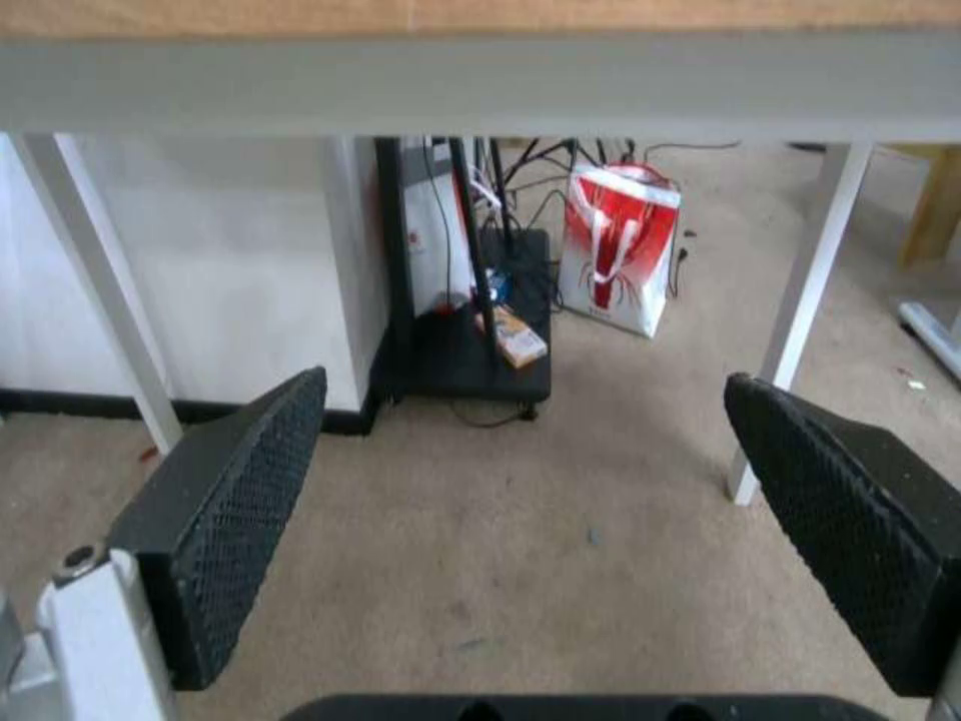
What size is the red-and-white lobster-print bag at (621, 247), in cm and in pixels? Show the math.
Real span ≈ 27.9 cm
Edge pixels: (563, 239), (669, 254)
Span in pixels = sqrt((669 - 563)^2 + (254 - 239)^2) = 107 px
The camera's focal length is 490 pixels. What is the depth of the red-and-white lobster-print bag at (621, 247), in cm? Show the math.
Distance = focal length * real span / span in pixels = 490 * 27.9 / 107 = 127.8 cm
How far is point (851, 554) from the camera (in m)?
0.08
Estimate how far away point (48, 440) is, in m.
1.10
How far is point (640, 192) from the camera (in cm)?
122.1
